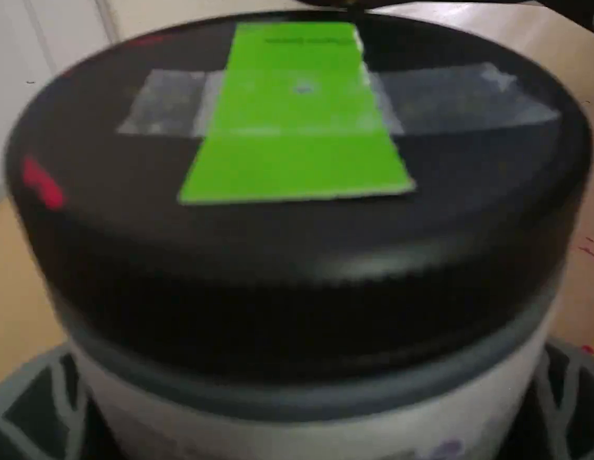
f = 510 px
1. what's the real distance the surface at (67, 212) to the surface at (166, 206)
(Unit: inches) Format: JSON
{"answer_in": 0.4}
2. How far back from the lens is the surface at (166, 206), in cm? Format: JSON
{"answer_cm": 4.7}
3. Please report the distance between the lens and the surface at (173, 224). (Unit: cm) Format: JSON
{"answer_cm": 4.5}
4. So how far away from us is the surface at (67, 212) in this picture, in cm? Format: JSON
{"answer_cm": 4.7}
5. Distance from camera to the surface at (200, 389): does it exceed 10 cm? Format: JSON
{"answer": false}
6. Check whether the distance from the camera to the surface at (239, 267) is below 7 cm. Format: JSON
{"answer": true}
